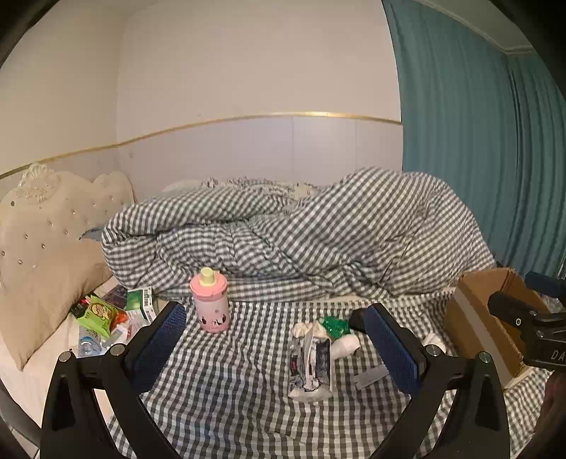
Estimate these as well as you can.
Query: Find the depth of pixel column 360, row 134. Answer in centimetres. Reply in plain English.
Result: The depth at pixel column 360, row 134 is 114.9 cm.
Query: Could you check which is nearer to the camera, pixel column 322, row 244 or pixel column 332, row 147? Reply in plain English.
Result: When pixel column 322, row 244 and pixel column 332, row 147 are compared by distance to the camera, the closer is pixel column 322, row 244.
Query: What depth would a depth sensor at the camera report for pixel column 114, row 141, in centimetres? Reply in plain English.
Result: Seen from the camera, pixel column 114, row 141 lies at a depth of 122.0 cm.
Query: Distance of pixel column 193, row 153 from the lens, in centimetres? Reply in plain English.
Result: The estimated depth of pixel column 193, row 153 from the camera is 127.4 cm.
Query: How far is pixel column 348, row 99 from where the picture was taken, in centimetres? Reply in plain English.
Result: From the lens, pixel column 348, row 99 is about 106.3 cm away.
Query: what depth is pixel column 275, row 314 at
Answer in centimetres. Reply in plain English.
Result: The z-distance from the camera to pixel column 275, row 314 is 53.2 cm.
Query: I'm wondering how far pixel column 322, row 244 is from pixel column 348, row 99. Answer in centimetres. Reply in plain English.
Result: The vector from pixel column 348, row 99 to pixel column 322, row 244 has a length of 108.3 cm.
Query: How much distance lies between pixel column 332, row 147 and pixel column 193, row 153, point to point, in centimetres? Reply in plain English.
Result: Pixel column 332, row 147 and pixel column 193, row 153 sit about 88.2 cm from each other.
